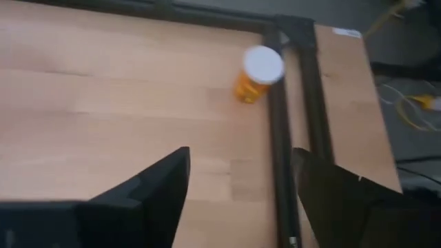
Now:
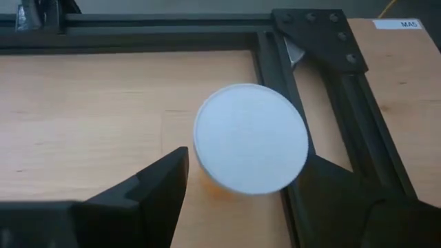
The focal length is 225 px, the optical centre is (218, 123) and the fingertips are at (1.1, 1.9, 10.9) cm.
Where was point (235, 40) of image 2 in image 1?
[253, 27]
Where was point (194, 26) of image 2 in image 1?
[234, 16]
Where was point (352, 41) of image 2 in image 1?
[313, 37]
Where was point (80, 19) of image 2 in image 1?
[178, 4]
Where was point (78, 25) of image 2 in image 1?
[178, 7]
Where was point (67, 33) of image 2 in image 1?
[173, 10]
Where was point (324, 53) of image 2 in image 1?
[299, 41]
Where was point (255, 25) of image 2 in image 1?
[265, 20]
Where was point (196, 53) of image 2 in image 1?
[232, 31]
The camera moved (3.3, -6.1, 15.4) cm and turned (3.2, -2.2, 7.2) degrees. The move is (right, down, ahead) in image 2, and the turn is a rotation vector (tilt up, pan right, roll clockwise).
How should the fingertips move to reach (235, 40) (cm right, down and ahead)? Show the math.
Same point in image 1: (253, 27)
Lens distortion: small
Corrected for the turn = (253, 27) rotated by (-3.2, 2.2, -7.2) degrees = (250, 37)
Parallax in x = 250 - 235 = 15 px
Pixels from centre = 250 - 218 = 32 px
Depth = (focal length · move right - pixels from centre · move ahead) / parallax = (225 · 3.3 - 32 · 15.4) / 15 = (742.5 - 492.8) / 15 = 249.7 / 15 = 16.6 cm
Right of the camera = (x - centre x) · depth / focal length = (235 - 218) · 16.6 / 225 = 1.3 cm
Down from the camera = (y - centre y) · depth / focal length = (40 - 123) · 16.6 / 225 = -6.1 cm
From the fingertips = (right, down, depth) - fingertips = (1.3, -6.1, 16.6) - (1.1, 1.9, 10.9) = (0.2, -8.0, 5.7) cm
Between the fingers? no
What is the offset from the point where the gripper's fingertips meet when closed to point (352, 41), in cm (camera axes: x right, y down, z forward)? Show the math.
Same point in image 1: (313, 37)
Lens distortion: small
Corrected for the turn = (313, 37) rotated by (-3.2, 2.2, -7.2) degrees = (310, 38)
Parallax in x = 310 - 352 = -42 px
Pixels from centre = 310 - 218 = 92 px
Depth = (focal length · move right - pixels from centre · move ahead) / parallax = (225 · 3.3 - 92 · 15.4) / (-42) = (742.5 - 1416.8) / (-42) = -674.3 / (-42) = 16.1 cm
Right of the camera ≈ 9.7 cm
Down from the camera ≈ -6.0 cm
From the fingertips = (right, down, depth) - fingertips = (9.7, -6.0, 16.1) - (1.1, 1.9, 10.9) = (8.6, -7.9, 5.2) cm
Between the fingers? no
